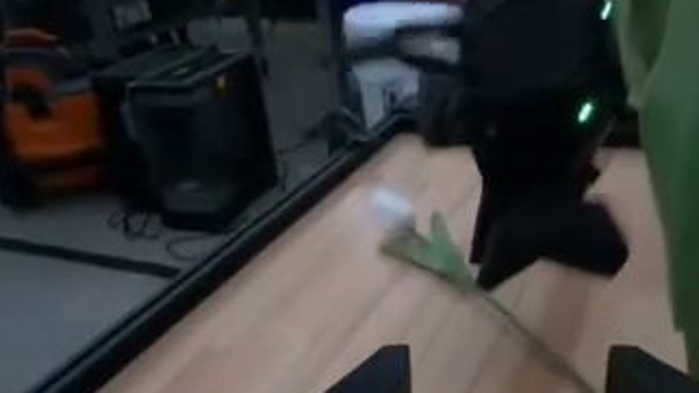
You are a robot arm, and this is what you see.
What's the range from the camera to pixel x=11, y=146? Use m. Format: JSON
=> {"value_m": 2.8}
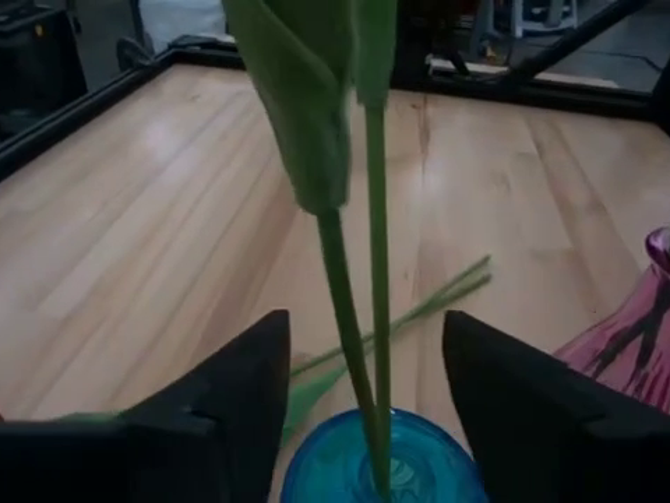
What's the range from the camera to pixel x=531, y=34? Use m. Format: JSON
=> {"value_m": 2.7}
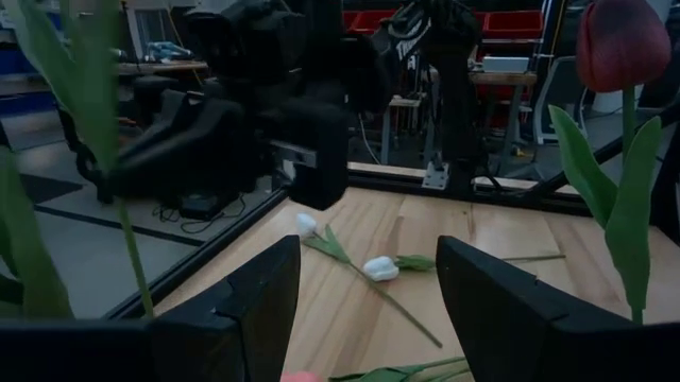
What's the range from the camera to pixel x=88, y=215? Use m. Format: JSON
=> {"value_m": 2.4}
